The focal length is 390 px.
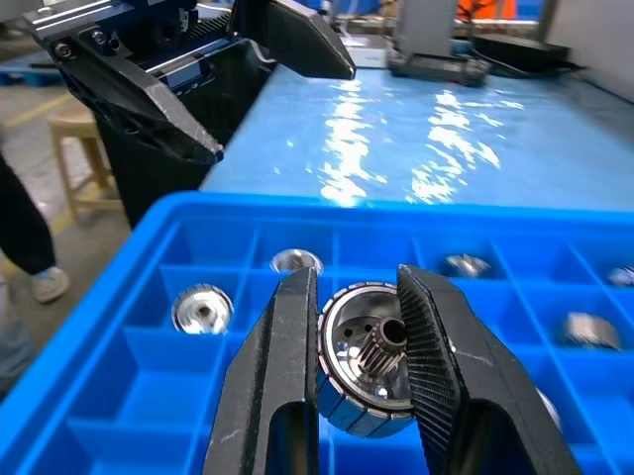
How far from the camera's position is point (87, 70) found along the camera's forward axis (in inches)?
5.71

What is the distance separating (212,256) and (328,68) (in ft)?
0.53

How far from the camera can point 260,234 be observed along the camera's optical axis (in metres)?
0.27

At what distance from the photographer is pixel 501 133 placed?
562 mm

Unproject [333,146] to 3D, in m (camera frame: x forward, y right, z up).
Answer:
(0.502, 0.028, 0.115)

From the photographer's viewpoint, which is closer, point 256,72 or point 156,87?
point 156,87

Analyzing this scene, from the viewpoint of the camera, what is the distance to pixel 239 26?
0.619 ft

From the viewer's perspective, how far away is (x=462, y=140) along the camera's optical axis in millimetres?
536

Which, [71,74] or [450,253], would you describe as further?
[450,253]

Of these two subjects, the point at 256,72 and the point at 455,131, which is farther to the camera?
the point at 256,72

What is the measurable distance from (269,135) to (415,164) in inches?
7.83

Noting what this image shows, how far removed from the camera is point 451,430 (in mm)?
64

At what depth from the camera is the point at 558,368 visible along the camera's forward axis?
188mm

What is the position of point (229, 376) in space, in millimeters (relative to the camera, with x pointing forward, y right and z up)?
(66, -14, -24)

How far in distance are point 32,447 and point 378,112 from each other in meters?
0.59

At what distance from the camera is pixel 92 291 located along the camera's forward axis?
0.20 metres

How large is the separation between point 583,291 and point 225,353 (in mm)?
212

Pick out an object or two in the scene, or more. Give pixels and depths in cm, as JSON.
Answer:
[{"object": "roller", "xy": [366, 372], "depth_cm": 9.1}]
